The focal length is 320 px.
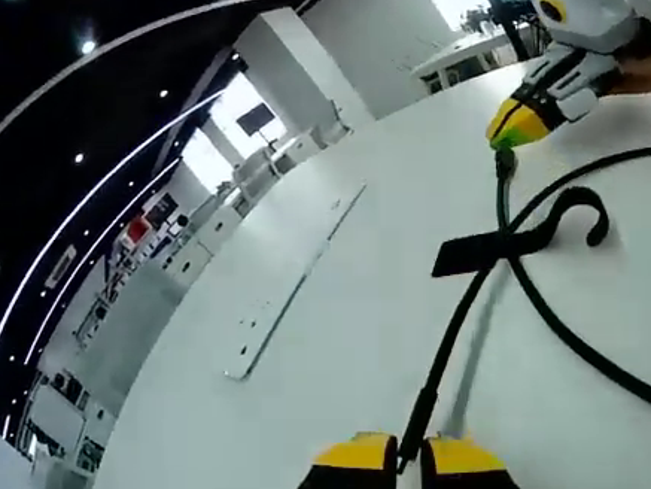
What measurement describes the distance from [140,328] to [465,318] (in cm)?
91.0

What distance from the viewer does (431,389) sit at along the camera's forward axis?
11.9cm

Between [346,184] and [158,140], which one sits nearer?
[346,184]

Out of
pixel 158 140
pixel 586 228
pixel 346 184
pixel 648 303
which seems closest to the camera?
pixel 648 303

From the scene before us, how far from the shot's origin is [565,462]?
65 mm

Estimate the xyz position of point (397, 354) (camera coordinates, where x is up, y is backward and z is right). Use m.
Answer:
(-0.062, -0.166, 0.039)

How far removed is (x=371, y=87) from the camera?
4.894 m

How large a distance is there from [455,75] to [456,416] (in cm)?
230.1

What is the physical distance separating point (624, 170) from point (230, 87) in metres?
6.946

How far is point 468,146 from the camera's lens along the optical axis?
12.26 inches

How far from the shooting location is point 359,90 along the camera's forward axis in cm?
504.2

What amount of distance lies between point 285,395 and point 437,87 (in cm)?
236.4

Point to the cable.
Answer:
[617, 373]

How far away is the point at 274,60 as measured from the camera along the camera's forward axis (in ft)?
12.220

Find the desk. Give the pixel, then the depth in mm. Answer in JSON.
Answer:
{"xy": [289, 410], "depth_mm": 191}

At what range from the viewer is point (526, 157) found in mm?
223

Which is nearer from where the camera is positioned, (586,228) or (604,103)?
(586,228)

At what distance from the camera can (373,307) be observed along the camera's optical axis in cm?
21.2

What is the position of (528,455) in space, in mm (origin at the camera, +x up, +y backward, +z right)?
(-78, -78, 71)
